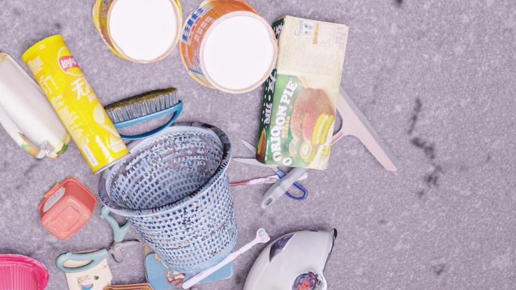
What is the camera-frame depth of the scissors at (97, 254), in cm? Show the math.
Edge pixels: (109, 210), (58, 269)
True size across the line of sight ≈ 14.0 cm
Size in pixels = sqrt((109 - 58)^2 + (269 - 210)^2) = 78 px
Focal length ≈ 520 px
Distance = focal length * true size / size in pixels = 520 * 14.0 / 78 = 93.3 cm
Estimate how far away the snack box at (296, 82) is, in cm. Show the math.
Edge pixels: (311, 19), (289, 166)
True size across the line of sight ≈ 24.9 cm
Size in pixels = sqrt((311 - 289)^2 + (166 - 19)^2) = 149 px
Distance = focal length * true size / size in pixels = 520 * 24.9 / 149 = 86.9 cm
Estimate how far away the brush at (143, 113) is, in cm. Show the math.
Edge pixels: (114, 125), (181, 102)
True size across the line of sight ≈ 12.0 cm
Size in pixels = sqrt((181 - 114)^2 + (125 - 102)^2) = 71 px
Distance = focal length * true size / size in pixels = 520 * 12.0 / 71 = 87.9 cm
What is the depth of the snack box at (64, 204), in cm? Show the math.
Edge pixels: (45, 229), (87, 187)
True size across the line of sight ≈ 10.3 cm
Size in pixels = sqrt((87 - 45)^2 + (229 - 187)^2) = 59 px
Distance = focal length * true size / size in pixels = 520 * 10.3 / 59 = 90.8 cm
